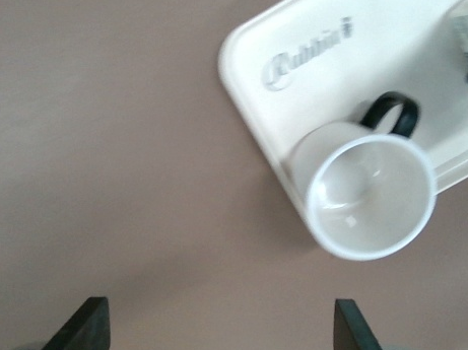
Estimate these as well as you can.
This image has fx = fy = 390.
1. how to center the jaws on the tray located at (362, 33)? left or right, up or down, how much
Right: 11.0 cm, up: 16.5 cm.
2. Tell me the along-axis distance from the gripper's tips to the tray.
18.5 cm.
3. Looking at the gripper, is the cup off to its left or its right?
Right.
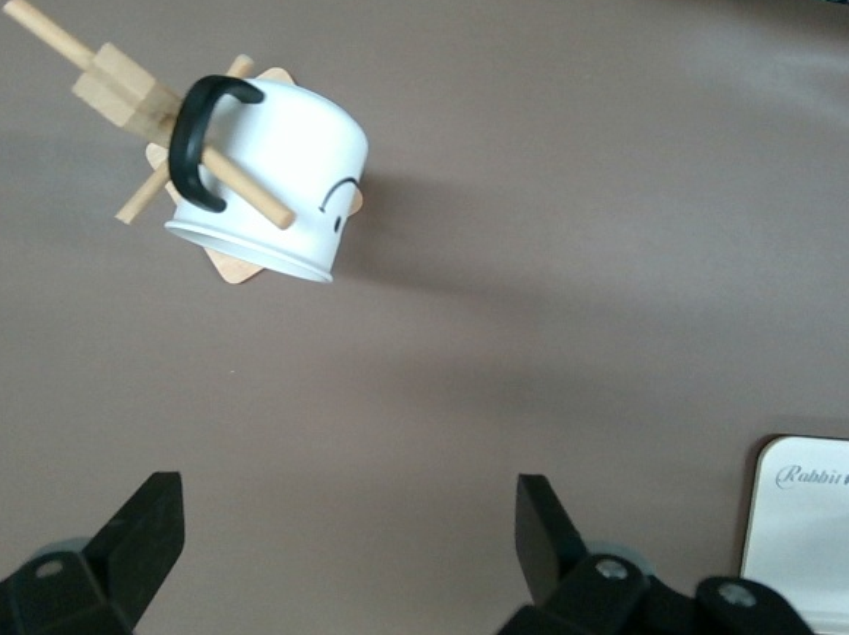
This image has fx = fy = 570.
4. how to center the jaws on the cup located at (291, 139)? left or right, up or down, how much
Left: 3.7 cm, up: 12.7 cm.
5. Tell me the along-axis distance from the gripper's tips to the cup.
13.0 cm.
